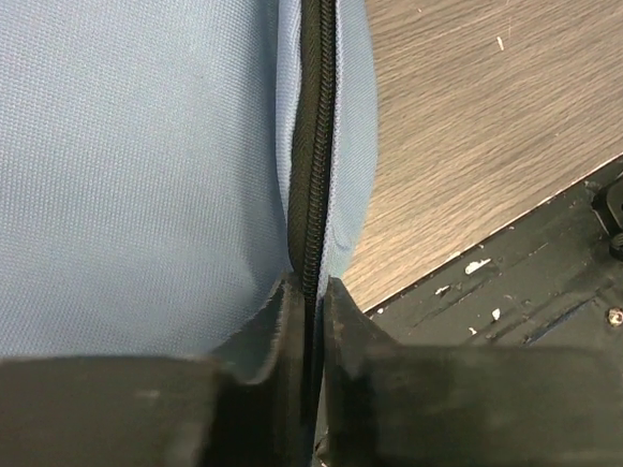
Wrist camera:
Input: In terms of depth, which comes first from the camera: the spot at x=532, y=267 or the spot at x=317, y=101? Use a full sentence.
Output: Comparing the spot at x=532, y=267 and the spot at x=317, y=101, the smaller distance from the camera belongs to the spot at x=317, y=101.
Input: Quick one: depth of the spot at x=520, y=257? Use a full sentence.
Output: The spot at x=520, y=257 lies at roughly 23.4 cm from the camera.
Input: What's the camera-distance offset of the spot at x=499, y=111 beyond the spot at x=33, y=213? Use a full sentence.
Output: In this image, the spot at x=499, y=111 is behind the spot at x=33, y=213 by roughly 9.6 cm.
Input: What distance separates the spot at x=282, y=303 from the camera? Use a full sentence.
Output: The z-distance from the camera to the spot at x=282, y=303 is 11.7 cm.
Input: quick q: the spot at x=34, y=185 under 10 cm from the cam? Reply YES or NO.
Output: NO
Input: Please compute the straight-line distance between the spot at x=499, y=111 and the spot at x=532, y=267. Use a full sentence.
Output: The spot at x=499, y=111 and the spot at x=532, y=267 sit about 9.3 cm from each other.
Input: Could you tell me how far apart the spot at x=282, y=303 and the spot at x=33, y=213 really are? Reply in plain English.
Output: Straight-line distance, the spot at x=282, y=303 to the spot at x=33, y=213: 9.8 cm.
